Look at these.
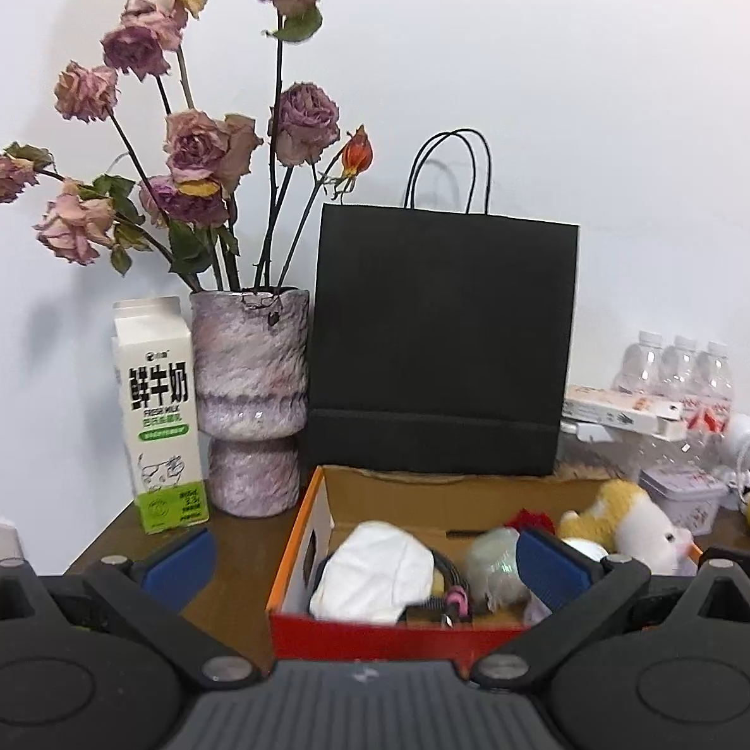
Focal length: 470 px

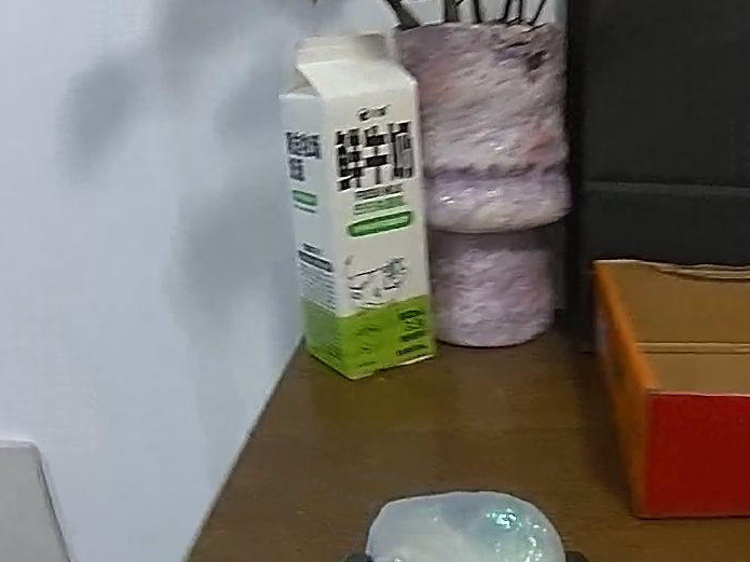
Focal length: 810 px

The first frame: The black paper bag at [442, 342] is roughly 252 mm across.
